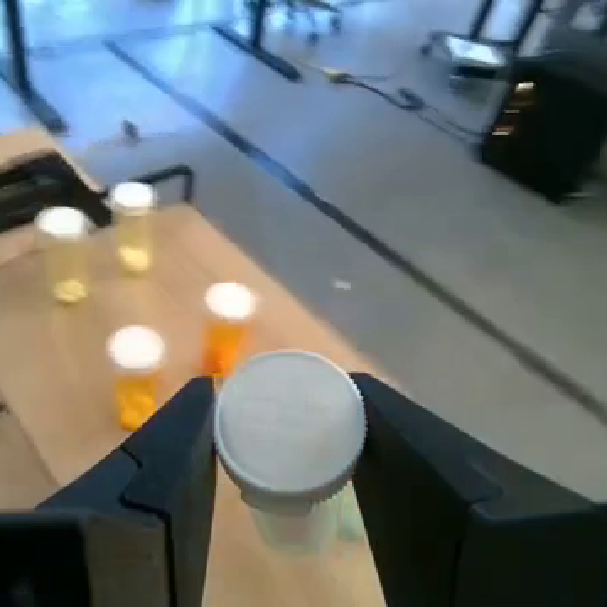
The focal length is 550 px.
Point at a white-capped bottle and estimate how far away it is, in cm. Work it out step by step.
Location: (292, 442)
Opposite edges: (218, 451), (359, 451)
Apparent span = 359 - 218 = 141 px
Actual span ~ 2.3 cm
Depth = focal length * actual span / apparent span = 550 * 2.3 / 141 = 9.0 cm
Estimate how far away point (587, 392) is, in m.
1.700
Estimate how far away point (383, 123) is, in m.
2.737
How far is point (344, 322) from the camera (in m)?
1.754
